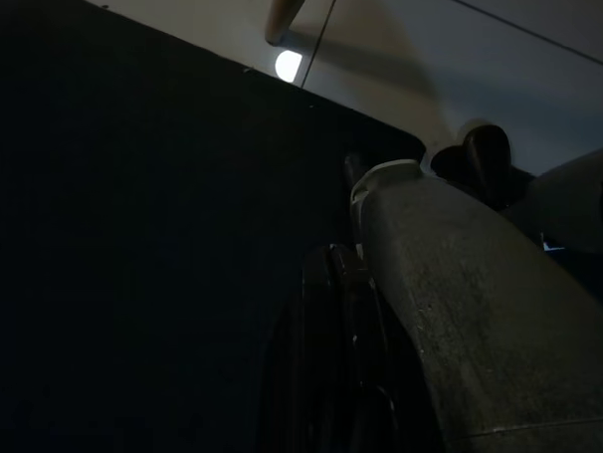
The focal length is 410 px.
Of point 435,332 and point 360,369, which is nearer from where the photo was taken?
point 360,369

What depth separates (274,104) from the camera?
0.60 meters

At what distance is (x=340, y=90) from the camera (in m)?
0.61

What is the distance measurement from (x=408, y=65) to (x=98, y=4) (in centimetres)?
46.2

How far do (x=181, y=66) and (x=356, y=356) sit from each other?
0.61m

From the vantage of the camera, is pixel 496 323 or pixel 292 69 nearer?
pixel 496 323

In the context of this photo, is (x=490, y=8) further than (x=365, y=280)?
Yes

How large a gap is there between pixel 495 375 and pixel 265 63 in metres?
0.59

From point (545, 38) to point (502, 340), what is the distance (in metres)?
0.70

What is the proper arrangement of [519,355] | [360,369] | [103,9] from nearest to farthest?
[360,369] → [519,355] → [103,9]

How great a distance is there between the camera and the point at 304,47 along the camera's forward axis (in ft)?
1.96

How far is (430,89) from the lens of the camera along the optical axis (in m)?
0.62

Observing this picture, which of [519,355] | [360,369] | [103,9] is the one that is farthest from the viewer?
[103,9]

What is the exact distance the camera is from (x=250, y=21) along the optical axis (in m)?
0.59

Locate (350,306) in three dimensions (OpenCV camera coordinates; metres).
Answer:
(0.009, 0.015, 0.078)

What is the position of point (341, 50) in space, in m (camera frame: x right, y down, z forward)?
(0.061, -0.265, 0.603)

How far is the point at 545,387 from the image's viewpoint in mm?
86

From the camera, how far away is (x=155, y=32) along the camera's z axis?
0.58 meters

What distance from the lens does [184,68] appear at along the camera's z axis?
23.25 inches

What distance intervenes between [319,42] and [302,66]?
0.04 metres

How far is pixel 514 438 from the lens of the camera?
8.0 cm

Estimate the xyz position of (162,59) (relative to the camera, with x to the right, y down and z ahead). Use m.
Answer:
(-0.202, -0.244, 0.588)
